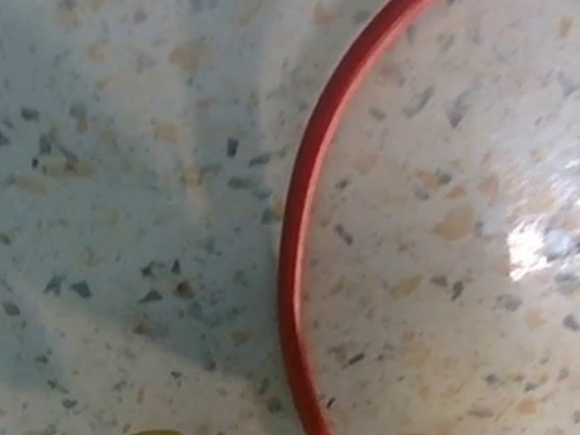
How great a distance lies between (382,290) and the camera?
0.092 meters

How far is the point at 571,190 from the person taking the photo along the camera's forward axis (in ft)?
0.289

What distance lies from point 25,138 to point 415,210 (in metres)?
0.048

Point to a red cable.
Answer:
[307,190]

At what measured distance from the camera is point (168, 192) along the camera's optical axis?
8.8 cm

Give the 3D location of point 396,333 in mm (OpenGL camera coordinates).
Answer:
(14, -15, -95)

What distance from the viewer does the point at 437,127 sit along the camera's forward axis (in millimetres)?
85

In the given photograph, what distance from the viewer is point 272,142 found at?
8.6cm

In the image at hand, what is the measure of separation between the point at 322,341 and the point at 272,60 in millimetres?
37

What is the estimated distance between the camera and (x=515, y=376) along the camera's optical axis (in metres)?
0.097

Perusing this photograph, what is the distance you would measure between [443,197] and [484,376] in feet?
0.085

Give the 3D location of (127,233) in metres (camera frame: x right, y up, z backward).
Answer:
(-0.020, -0.002, -0.089)

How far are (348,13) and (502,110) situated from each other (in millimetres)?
21

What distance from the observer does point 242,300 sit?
9.3 centimetres

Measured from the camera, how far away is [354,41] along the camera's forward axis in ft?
0.268
